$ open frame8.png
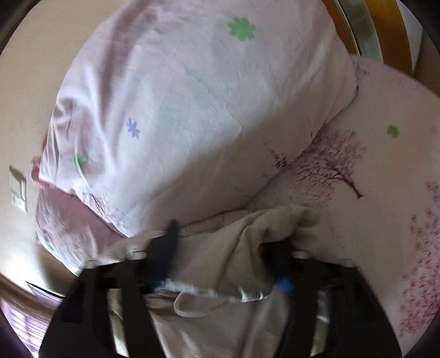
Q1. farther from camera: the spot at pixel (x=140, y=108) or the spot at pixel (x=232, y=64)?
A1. The spot at pixel (x=140, y=108) is deeper.

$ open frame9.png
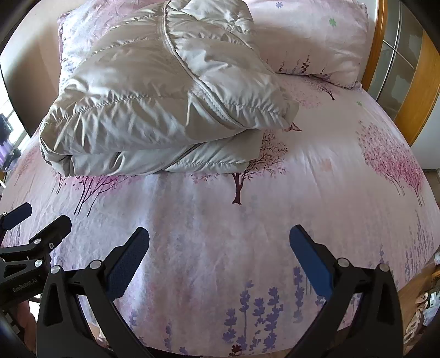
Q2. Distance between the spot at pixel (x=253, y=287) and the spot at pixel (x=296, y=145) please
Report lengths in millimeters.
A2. It comes to 165 millimetres.

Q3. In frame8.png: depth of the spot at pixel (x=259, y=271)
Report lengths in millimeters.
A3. The spot at pixel (x=259, y=271) sits about 87 millimetres away.

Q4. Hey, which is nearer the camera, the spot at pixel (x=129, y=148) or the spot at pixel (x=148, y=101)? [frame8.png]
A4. I'd say the spot at pixel (x=148, y=101).

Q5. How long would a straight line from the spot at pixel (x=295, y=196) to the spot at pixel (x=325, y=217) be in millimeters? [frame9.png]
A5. roughly 39 millimetres

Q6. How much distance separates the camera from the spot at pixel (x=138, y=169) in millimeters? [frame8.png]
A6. I'd estimate 186 millimetres.

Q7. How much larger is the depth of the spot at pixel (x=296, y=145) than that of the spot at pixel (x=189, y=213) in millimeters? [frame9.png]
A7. Around 38 millimetres, I think.

